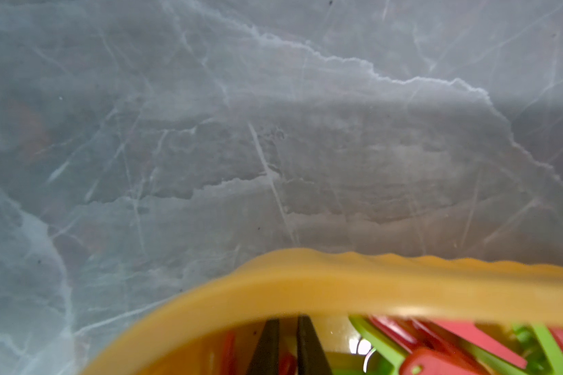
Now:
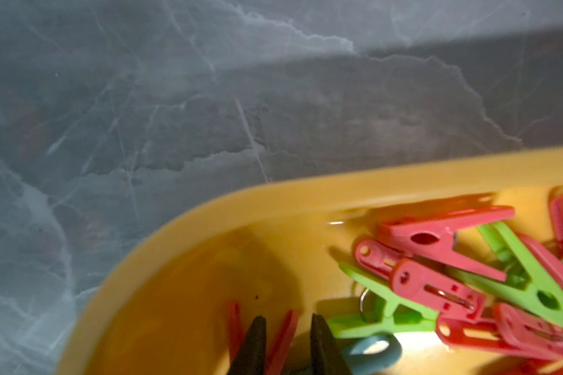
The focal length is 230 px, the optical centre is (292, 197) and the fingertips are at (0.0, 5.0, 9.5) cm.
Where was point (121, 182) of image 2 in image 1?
[126, 211]
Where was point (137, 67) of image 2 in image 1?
[146, 89]
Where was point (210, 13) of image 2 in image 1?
[224, 33]
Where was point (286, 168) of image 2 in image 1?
[302, 196]
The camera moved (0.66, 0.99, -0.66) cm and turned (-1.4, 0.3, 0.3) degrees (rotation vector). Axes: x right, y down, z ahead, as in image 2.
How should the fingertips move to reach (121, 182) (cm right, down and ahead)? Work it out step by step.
Same point in image 1: (126, 211)
Lens distortion: small
With the camera's turn undone = (126, 211) rotated by (1.4, -0.3, -0.3) degrees = (124, 206)
Disparity in y = 206 - 182 = 24 px
Pixels from centre = 206 - 197 = 9 px
Depth = (focal length * move down - pixels from centre * move ahead) / disparity = (230 * 0.99 - 9 * (-0.66)) / 24 = (227.7 - (-5.94)) / 24 = 233.64 / 24 = 9.7 cm
Right of the camera = (x - centre x) * depth / focal length = (121 - 292) * 9.7 / 230 = -7.2 cm
Down from the camera = (y - centre y) * depth / focal length = (182 - 197) * 9.7 / 230 = -0.6 cm
From the fingertips = (right, down, depth) - fingertips = (-7.2, -0.6, 9.7) - (0.0, 5.0, 9.5) = (-7.2, -5.6, 0.2) cm
Between the fingers? no
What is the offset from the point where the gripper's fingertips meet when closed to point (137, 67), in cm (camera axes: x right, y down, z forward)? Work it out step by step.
Same point in image 1: (146, 89)
Lens distortion: small
With the camera's turn undone = (146, 89) rotated by (1.4, -0.3, -0.3) degrees = (142, 82)
Disparity in y = 82 - 67 = 15 px
Pixels from centre = 82 - 197 = -115 px
Depth = (focal length * move down - pixels from centre * move ahead) / disparity = (230 * 0.99 - (-115) * (-0.66)) / 15 = (227.7 - 75.9) / 15 = 151.8 / 15 = 10.1 cm
Right of the camera ≈ -6.8 cm
Down from the camera ≈ -5.4 cm
From the fingertips = (right, down, depth) - fingertips = (-6.8, -5.4, 10.1) - (0.0, 5.0, 9.5) = (-6.8, -10.4, 0.6) cm
Between the fingers? no
